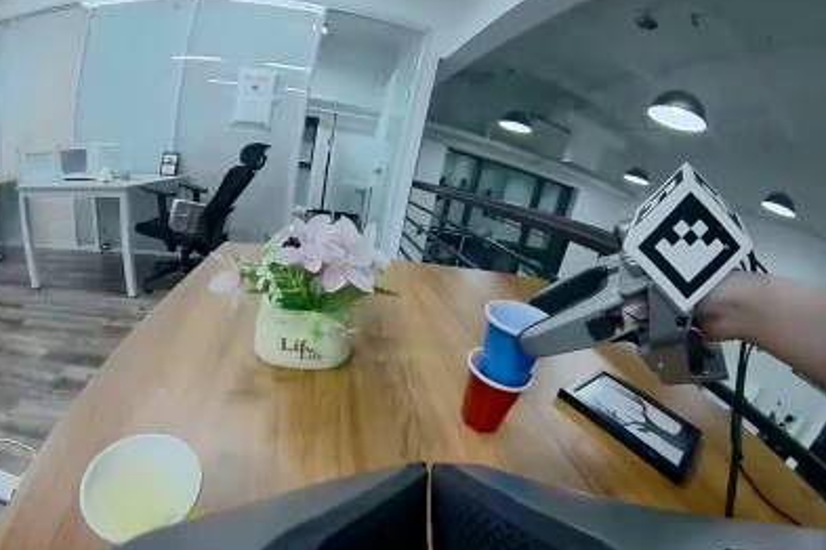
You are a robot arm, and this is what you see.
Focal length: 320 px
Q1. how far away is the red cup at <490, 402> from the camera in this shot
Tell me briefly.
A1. The camera is separated from the red cup at <490, 402> by 32.6 cm.

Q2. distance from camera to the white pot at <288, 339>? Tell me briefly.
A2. The camera sees the white pot at <288, 339> at a depth of 35.6 cm.

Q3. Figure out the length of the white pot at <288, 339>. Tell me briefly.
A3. The longest measurement of the white pot at <288, 339> is around 12.0 cm.

